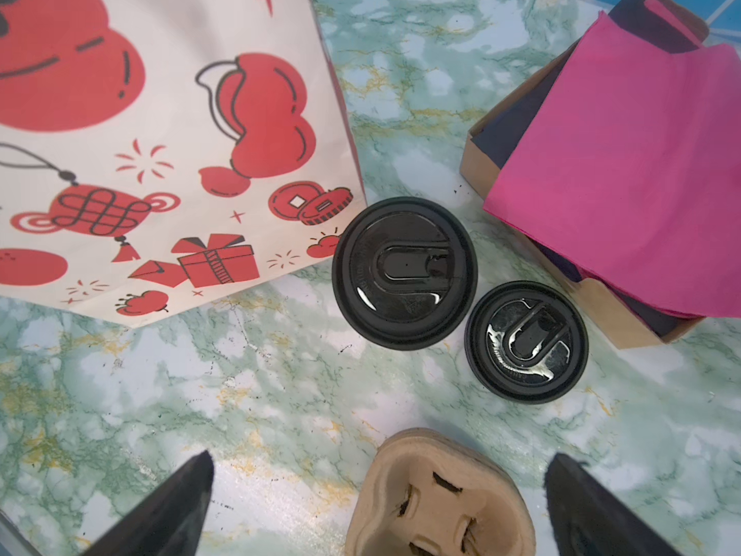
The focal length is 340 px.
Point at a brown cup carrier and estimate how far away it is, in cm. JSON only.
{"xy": [439, 535], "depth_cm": 24.2}
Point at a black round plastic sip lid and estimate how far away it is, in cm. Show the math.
Position in the image: (405, 255)
Edges: (333, 273), (477, 273)
Apparent span = 477 - 333 = 144 px
True span ≈ 8.5 cm
Distance = focal length · true span / apparent span = 340 · 8.5 / 144 = 20.1 cm
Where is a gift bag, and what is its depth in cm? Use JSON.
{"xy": [107, 163], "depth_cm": 13.8}
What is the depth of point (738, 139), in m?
0.263
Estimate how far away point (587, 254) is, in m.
0.252
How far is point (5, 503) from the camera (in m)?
0.320
